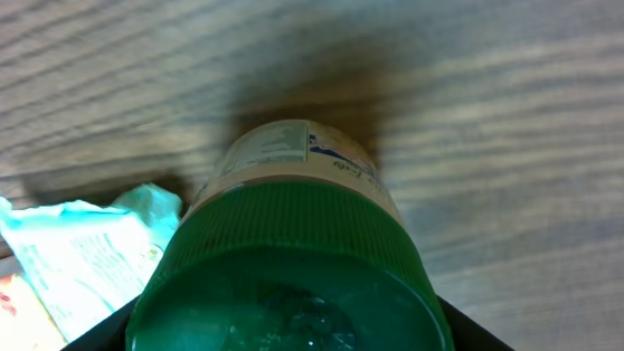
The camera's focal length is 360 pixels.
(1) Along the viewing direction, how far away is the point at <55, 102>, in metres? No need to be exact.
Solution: 0.14 metres
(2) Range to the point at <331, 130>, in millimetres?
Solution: 131 millimetres
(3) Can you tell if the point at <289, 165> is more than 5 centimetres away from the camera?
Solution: Yes
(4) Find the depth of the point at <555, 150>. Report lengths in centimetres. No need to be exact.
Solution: 14 centimetres
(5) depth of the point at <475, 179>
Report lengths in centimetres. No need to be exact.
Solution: 14 centimetres
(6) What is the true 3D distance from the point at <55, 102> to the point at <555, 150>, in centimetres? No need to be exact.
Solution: 20 centimetres
